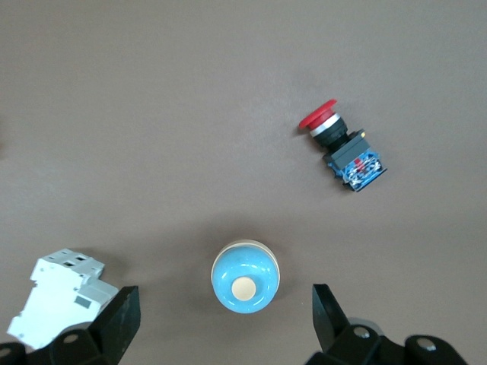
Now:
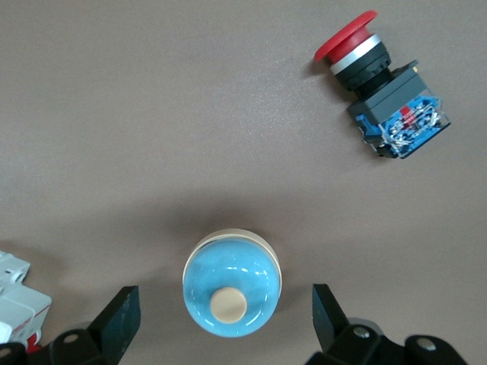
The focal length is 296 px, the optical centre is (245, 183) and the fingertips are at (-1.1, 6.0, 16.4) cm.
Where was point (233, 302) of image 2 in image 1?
[247, 287]
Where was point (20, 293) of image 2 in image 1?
[99, 284]
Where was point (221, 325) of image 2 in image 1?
[239, 304]
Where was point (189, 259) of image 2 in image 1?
[216, 260]
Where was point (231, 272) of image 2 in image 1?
[244, 268]
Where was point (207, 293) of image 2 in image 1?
[229, 282]
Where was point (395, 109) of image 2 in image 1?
[350, 160]
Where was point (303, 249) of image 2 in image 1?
[295, 253]
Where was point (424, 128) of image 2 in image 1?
[370, 172]
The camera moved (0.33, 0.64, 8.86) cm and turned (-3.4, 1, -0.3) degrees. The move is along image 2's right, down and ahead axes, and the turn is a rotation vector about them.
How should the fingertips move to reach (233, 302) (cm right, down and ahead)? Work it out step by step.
In image 1: (247, 287)
Lens distortion: small
With the camera's turn undone = (247, 287) rotated by (3.4, -1, 0.3) degrees = (241, 268)
Shift in y = 268 − 302 = -34 px
Pixels from centre = 268 − 183 = 85 px
Depth = (focal length × move down − pixels from centre × move ahead) ÷ shift = (296 × 0.64 − 85 × 8.86) ÷ (-34) = (189.44 − 753.1) ÷ (-34) = -563.66 ÷ (-34) = 16.6 cm
Right of the camera = (x − centre x) × depth ÷ focal length = (233 − 245) × 16.6 ÷ 296 = -0.7 cm
Down from the camera = (y − centre y) × depth ÷ focal length = (302 − 183) × 16.6 ÷ 296 = 6.7 cm
Offset = (right, down, depth) − fingertips = (-0.7, 6.7, 16.6) − (-1.1, 6.0, 16.4) = (0.4, 0.7, 0.2) cm
Between the fingers? yes
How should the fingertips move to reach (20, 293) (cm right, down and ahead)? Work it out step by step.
In image 1: (99, 284)
Lens distortion: small
With the camera's turn undone = (99, 284) rotated by (3.4, -1, 0.3) degrees = (95, 265)
Shift in x = 95 − 20 = 75 px
Pixels from centre = 95 − 245 = -150 px
Depth = (focal length × move right − pixels from centre × move ahead) ÷ shift = (296 × 0.33 − (-150) × 8.86) ÷ 75 = (97.68 − (-1329)) ÷ 75 = 1426.68 ÷ 75 = 19.0 cm
Right of the camera ≈ -14.6 cm
Down from the camera ≈ 7.2 cm
Offset = (right, down, depth) − fingertips = (-14.6, 7.2, 19.0) − (-1.1, 6.0, 16.4) = (-13.5, 1.2, 2.6) cm
Between the fingers? no
